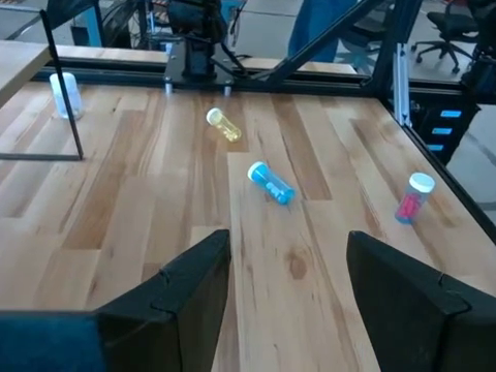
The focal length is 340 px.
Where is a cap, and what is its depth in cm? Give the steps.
Pixel: (422, 181)
Edge pixels: (411, 175), (432, 189)
Span in the image = √((432 − 411)² + (189 − 175)²) = 25 px
Physical span ≈ 2.8 cm
Depth = focal length × physical span ÷ span in the image = 340 × 2.8 ÷ 25 = 38.1 cm
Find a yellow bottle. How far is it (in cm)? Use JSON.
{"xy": [217, 119], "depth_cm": 52.1}
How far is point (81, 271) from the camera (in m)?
0.32
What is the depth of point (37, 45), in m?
0.34
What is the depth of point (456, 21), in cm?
348.4
